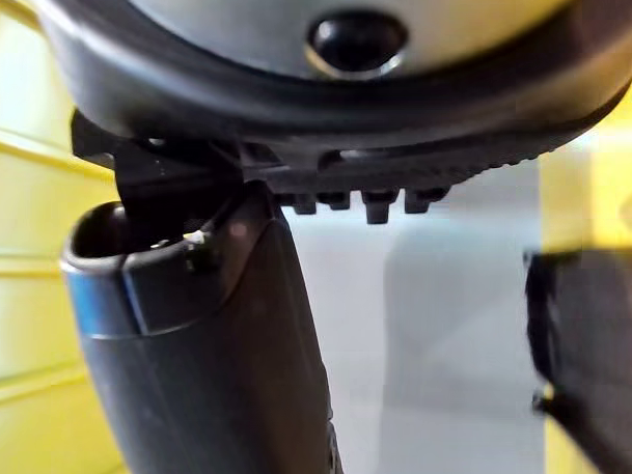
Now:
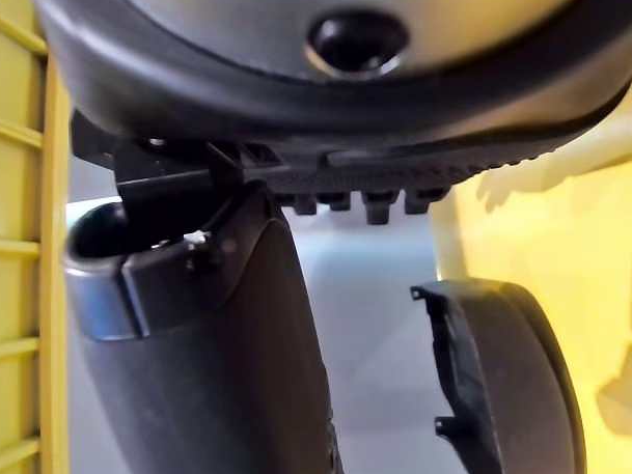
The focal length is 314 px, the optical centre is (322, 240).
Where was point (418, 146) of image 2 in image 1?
on the gripper
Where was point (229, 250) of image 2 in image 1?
on the gripper
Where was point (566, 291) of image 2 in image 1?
out of view
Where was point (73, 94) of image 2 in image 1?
on the gripper
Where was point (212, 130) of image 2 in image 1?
on the gripper
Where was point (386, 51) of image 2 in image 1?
on the gripper
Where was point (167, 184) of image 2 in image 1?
on the gripper
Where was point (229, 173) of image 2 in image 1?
on the gripper
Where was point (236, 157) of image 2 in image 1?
on the gripper
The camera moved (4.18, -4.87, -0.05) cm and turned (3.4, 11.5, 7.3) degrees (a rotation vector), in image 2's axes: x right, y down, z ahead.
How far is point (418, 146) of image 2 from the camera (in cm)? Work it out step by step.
In image 1: it moves with the camera, so can't triangulate
Depth by eye ≈ 6.9 cm
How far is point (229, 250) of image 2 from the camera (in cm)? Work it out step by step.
In image 1: it moves with the camera, so can't triangulate
Depth by eye ≈ 5.5 cm
